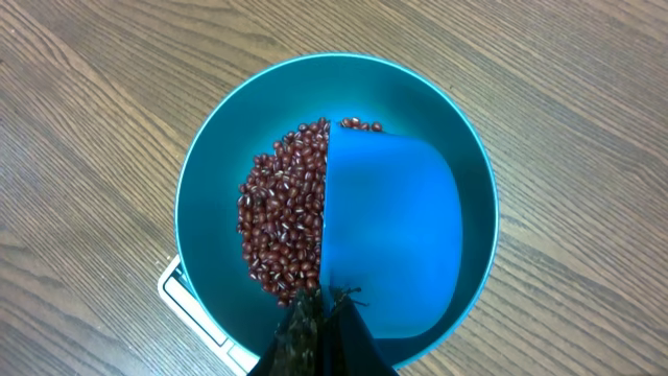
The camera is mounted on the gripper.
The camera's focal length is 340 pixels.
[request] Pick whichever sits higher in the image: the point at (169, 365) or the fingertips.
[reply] The fingertips are higher in the image.
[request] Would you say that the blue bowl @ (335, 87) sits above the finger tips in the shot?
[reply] Yes.
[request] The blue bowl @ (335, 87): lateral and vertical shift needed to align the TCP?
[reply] Adjust 0.2 cm right and 4.0 cm up.
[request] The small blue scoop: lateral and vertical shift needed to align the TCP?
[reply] Adjust 1.8 cm right and 1.0 cm up.
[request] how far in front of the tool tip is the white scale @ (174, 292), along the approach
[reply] 13.6 cm along the approach axis.
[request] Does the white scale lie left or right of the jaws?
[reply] Confirmed: left.
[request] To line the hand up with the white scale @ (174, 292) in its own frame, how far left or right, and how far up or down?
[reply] Move the gripper 12.5 cm left and 11.7 cm down.
